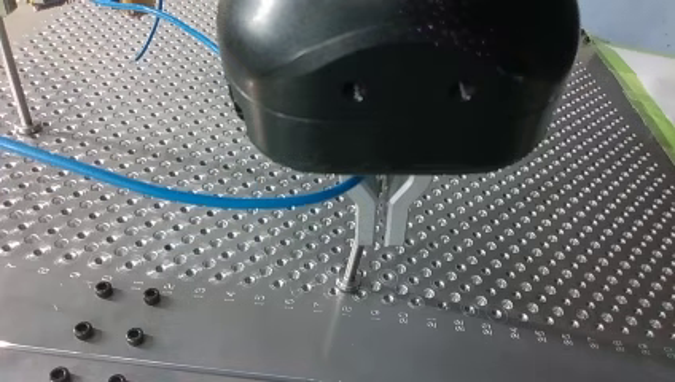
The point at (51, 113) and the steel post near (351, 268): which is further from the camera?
the point at (51, 113)
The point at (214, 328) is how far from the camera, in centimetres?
30.5 cm
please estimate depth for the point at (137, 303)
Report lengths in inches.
12.2 in
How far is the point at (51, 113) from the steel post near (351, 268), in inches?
12.3 in
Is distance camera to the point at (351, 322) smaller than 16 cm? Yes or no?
no
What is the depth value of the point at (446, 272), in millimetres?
375 mm
